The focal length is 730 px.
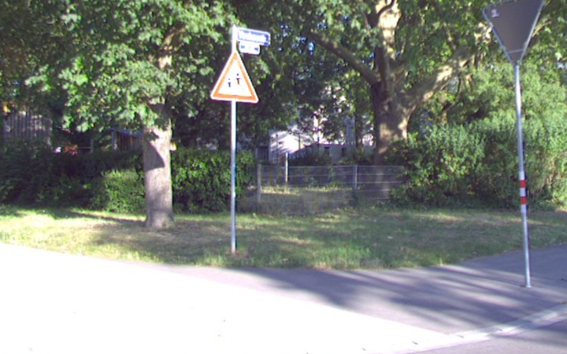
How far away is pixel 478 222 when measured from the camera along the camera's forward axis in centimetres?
1441

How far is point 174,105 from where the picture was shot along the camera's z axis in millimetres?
13872

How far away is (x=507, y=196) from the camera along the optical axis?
19.5m

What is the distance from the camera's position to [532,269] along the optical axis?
387 inches

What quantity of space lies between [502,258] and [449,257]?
2.64ft

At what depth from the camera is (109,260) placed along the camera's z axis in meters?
10.7

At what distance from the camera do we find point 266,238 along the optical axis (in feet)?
38.6

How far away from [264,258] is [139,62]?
4.12 metres

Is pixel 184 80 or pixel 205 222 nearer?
pixel 184 80

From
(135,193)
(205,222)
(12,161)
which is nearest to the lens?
(205,222)

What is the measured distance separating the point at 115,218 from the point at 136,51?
4.75 metres

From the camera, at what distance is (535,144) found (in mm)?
18060

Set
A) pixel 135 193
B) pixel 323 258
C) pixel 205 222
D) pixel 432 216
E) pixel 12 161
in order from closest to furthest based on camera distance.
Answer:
pixel 323 258 < pixel 205 222 < pixel 432 216 < pixel 135 193 < pixel 12 161

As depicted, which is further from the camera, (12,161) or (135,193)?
(12,161)

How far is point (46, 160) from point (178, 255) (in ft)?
36.4

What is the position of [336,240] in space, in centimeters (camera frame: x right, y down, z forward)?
(84, 97, 1149)

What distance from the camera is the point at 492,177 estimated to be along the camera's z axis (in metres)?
19.6

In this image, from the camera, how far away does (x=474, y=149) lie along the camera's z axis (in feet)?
59.7

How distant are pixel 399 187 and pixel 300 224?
17.4ft

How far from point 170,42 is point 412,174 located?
820 cm

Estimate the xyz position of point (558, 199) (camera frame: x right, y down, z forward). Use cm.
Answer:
(711, 55, 1848)

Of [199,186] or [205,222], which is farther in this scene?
[199,186]

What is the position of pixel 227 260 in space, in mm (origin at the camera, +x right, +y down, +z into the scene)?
(-784, 1138, 10412)
